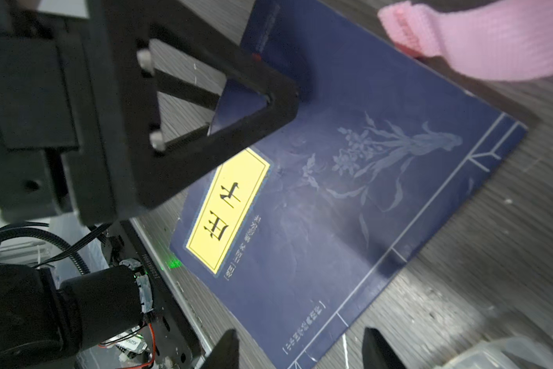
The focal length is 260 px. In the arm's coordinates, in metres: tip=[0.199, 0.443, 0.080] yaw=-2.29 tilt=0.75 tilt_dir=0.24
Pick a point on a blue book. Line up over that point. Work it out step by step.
Blue book: at (302, 226)
Going straight down, the gripper lands at: (364, 287)
Gap right in the image ≈ -0.036 m
Gap up in the image ≈ 0.027 m
Image right, in the arm's axes = (cos(yaw), sin(yaw)) = (cos(-2.29), sin(-2.29)) = (-0.659, -0.752)
Image up, in the arm's axes = (-sin(yaw), cos(yaw)) = (0.752, -0.659)
Move = gap right * image right + gap up * image up = -0.036 * (-0.659, -0.752) + 0.027 * (0.752, -0.659) = (0.044, 0.009) m
Goal = tip + move = (0.199, 0.443) + (0.044, 0.009) = (0.243, 0.452) m
Distance to move = sqrt(0.044^2 + 0.009^2) = 0.045 m
Lined up before moving (within 0.02 m)? 0.045 >= 0.02, so no
